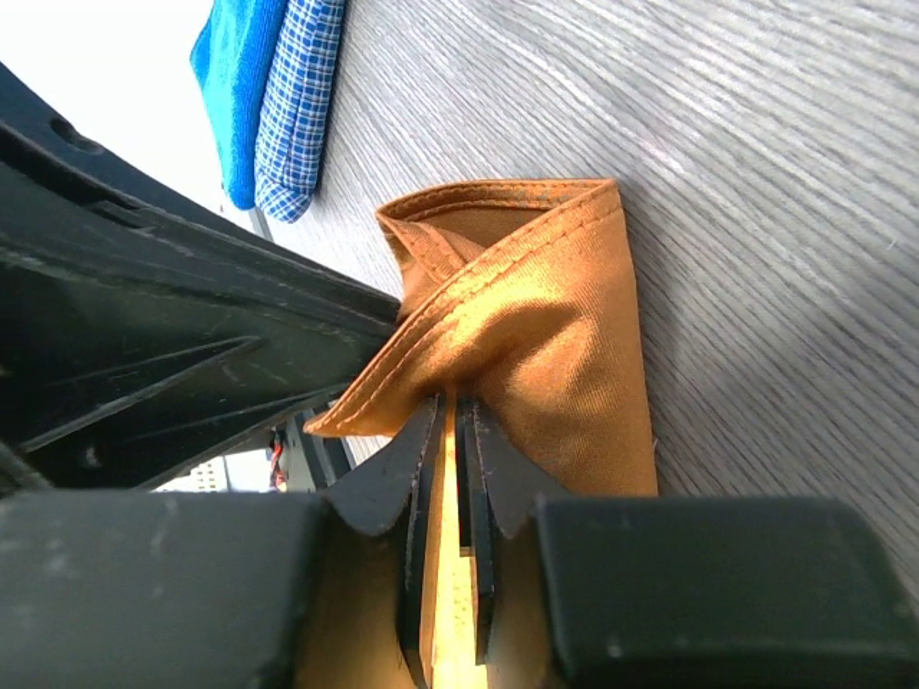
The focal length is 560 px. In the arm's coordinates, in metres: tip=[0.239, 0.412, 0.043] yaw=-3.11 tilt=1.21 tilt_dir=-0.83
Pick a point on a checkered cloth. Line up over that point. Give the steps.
Checkered cloth: pixel (295, 104)
Going straight down, the gripper lands at: (450, 411)
Offset right in the picture ≈ -0.161 m
Offset up in the picture ≈ 0.124 m
Picture right, in the arm's axes = (cos(yaw), sin(yaw)) = (cos(-3.11), sin(-3.11)) = (-1.000, -0.032)
Picture up, in the arm's axes = (-sin(yaw), cos(yaw)) = (0.032, -1.000)
Move = offset right × picture right + offset up × picture up = -0.161 × (-1.000, -0.032) + 0.124 × (0.032, -1.000) = (0.165, -0.119) m
New position = tip + move = (0.239, 0.412) + (0.165, -0.119) = (0.404, 0.293) m
Length of the move = √(0.165² + (-0.119)²) = 0.203 m
Lined up already (within 0.02 m)? 0.203 ≥ 0.02, so no
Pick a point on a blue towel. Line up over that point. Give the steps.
Blue towel: pixel (234, 46)
Going straight down, the gripper lands at: (450, 411)
Offset right in the picture ≈ -0.200 m
Offset up in the picture ≈ 0.161 m
Picture right, in the arm's axes = (cos(yaw), sin(yaw)) = (cos(-3.11), sin(-3.11)) = (-1.000, -0.032)
Picture up, in the arm's axes = (-sin(yaw), cos(yaw)) = (0.032, -1.000)
Move = offset right × picture right + offset up × picture up = -0.200 × (-1.000, -0.032) + 0.161 × (0.032, -1.000) = (0.205, -0.155) m
New position = tip + move = (0.239, 0.412) + (0.205, -0.155) = (0.444, 0.257) m
Length of the move = √(0.205² + (-0.155)²) = 0.257 m
Lined up already (within 0.02 m)? 0.257 ≥ 0.02, so no
